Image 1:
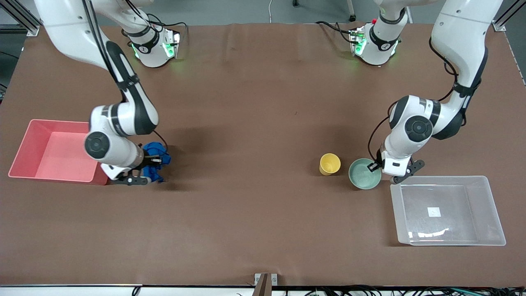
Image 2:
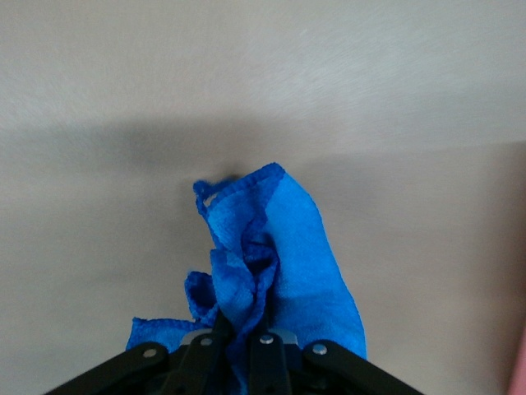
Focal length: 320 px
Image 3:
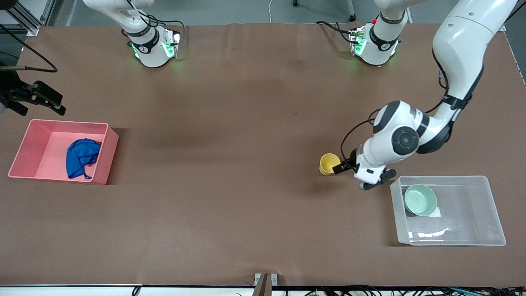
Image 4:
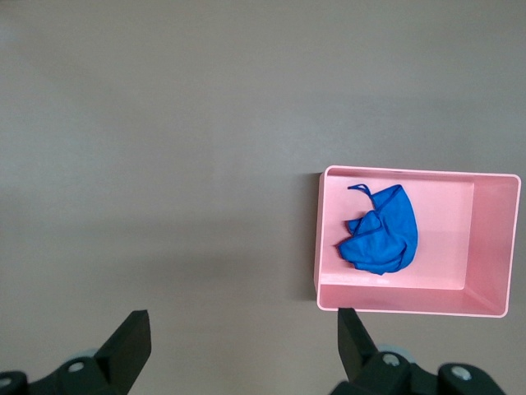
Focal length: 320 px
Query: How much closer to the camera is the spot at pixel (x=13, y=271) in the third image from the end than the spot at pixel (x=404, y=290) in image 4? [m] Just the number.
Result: 0.397
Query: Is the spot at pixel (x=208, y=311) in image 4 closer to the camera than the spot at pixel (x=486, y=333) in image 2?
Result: No
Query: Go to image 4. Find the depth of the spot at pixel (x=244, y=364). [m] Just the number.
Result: 0.650
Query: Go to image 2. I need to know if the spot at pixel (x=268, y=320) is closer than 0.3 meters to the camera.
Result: Yes
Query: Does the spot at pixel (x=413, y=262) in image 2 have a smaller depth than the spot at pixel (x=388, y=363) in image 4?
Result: No
